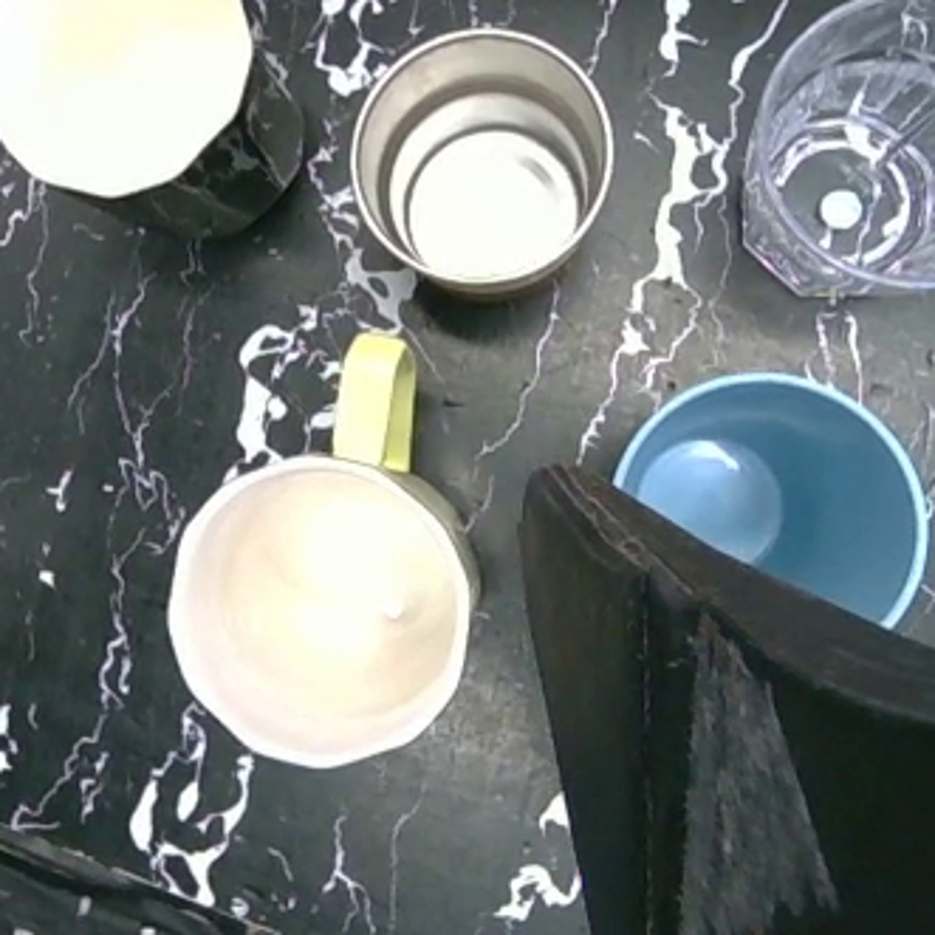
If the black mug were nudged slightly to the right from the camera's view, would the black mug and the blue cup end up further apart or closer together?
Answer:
Closer together.
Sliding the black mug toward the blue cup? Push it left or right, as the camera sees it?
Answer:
Right.
